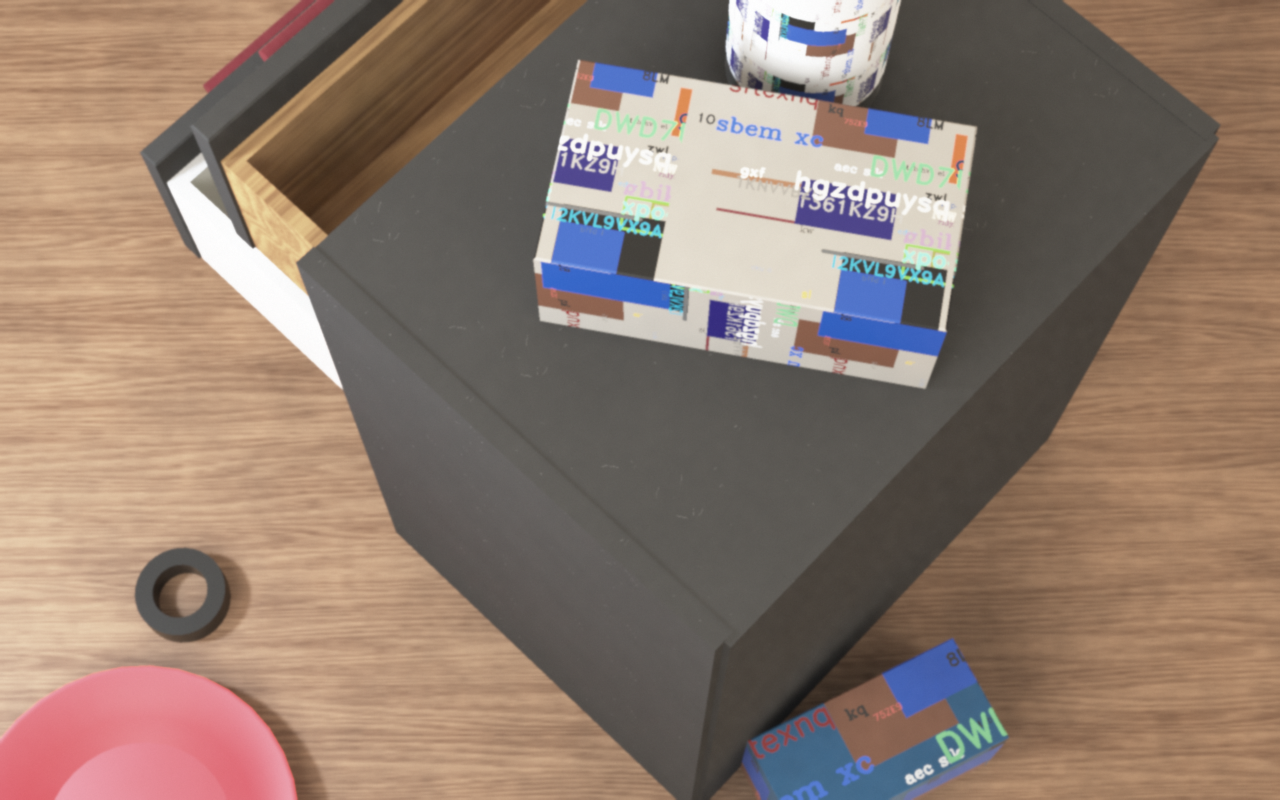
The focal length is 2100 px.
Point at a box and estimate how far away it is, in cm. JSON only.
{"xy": [754, 223], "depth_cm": 82.3}
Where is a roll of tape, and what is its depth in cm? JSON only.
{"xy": [164, 573], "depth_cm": 123.6}
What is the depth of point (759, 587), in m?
0.84
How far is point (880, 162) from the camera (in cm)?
83.2
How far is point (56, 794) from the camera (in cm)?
120.2
